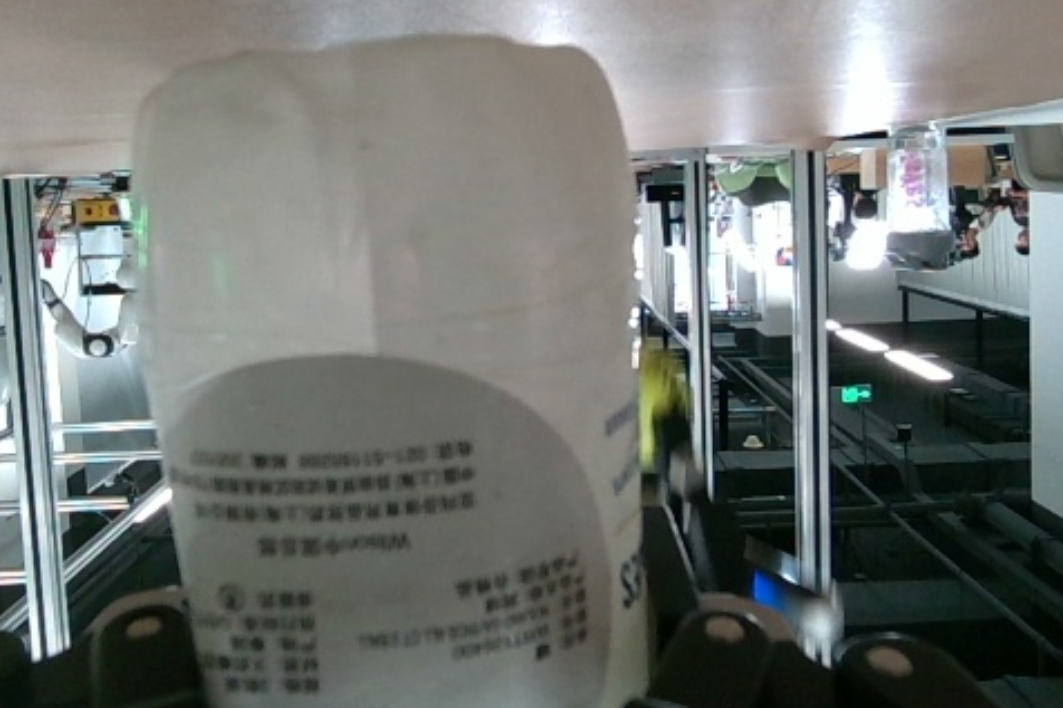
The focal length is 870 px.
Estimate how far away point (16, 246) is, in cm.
127.1
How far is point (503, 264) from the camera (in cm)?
10.4
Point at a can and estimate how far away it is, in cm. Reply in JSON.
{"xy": [389, 396], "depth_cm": 10.0}
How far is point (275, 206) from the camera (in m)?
0.100
